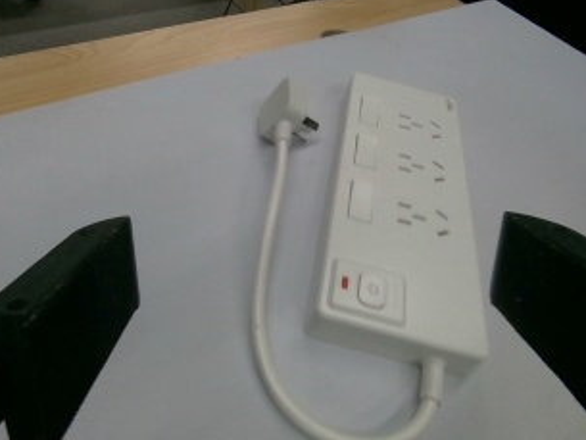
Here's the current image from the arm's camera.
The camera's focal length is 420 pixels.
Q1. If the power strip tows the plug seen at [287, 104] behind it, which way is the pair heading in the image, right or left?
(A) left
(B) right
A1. B

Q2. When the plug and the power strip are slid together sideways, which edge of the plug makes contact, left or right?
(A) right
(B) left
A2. A

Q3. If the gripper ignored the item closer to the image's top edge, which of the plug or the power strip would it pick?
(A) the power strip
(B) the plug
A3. A

